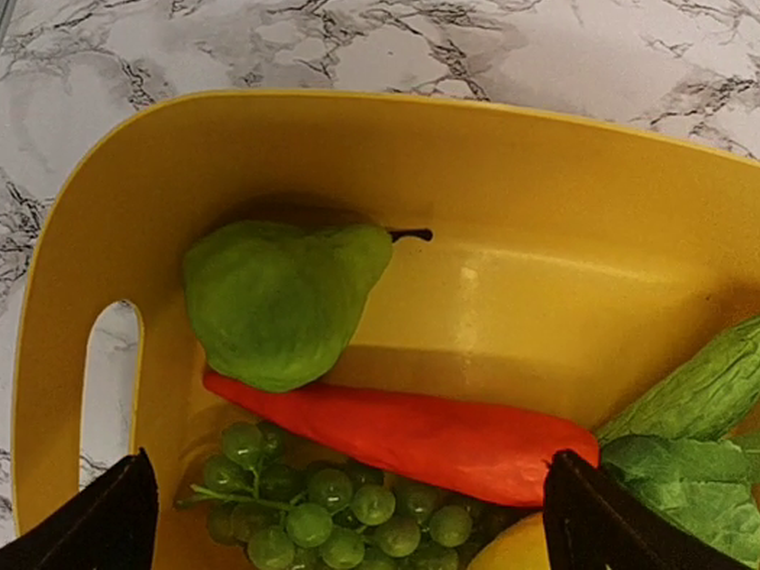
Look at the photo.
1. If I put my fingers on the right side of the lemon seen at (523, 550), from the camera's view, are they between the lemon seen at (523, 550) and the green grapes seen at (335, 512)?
no
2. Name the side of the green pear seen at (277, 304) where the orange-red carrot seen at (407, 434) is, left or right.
right
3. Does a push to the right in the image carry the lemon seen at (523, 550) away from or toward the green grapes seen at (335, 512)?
away from
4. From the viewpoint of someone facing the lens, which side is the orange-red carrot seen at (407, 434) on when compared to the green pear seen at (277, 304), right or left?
left
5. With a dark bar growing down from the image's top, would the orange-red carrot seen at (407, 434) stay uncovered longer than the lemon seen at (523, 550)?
no
